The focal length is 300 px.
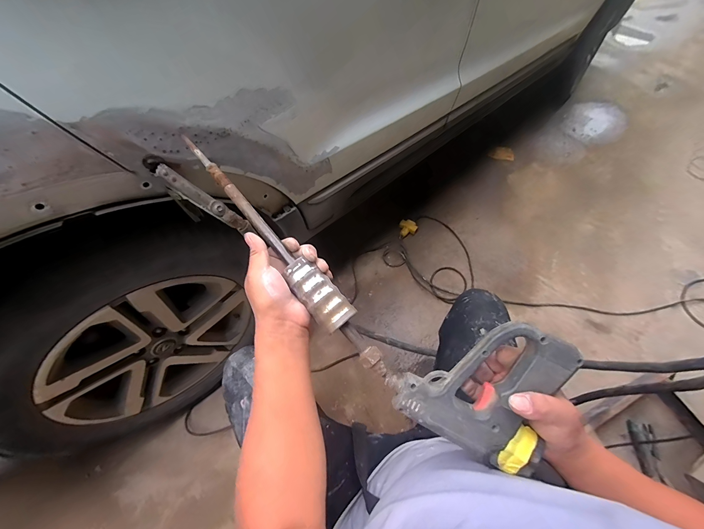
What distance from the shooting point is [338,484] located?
488 mm

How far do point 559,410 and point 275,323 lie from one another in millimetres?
314

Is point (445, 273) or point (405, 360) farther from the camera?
point (445, 273)

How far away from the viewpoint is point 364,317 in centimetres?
114.5

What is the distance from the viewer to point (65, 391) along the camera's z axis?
588 mm

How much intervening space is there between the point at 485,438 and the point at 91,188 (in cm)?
59.3

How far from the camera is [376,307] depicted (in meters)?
1.173

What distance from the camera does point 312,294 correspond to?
372 millimetres

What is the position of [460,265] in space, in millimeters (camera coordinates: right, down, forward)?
(462, 2, 1274)

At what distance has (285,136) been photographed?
1.945 ft

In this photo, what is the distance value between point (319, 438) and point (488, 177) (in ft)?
4.953

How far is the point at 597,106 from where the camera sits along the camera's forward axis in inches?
78.47

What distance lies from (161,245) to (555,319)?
4.198 feet

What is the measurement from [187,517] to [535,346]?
39.19 inches

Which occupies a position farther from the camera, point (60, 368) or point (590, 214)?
point (590, 214)

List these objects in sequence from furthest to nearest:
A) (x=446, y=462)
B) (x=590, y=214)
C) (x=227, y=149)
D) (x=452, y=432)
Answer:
(x=590, y=214) > (x=227, y=149) > (x=446, y=462) > (x=452, y=432)

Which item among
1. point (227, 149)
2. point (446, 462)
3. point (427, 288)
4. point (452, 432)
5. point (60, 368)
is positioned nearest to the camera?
point (452, 432)

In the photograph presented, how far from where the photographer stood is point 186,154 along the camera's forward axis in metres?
0.462

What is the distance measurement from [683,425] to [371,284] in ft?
3.297

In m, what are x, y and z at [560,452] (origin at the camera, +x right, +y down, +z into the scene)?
(0.233, 0.209, 0.334)

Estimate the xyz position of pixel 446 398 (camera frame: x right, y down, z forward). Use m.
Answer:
(0.108, 0.153, 0.341)

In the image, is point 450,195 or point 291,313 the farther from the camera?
point 450,195

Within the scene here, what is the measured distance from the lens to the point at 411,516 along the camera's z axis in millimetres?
308
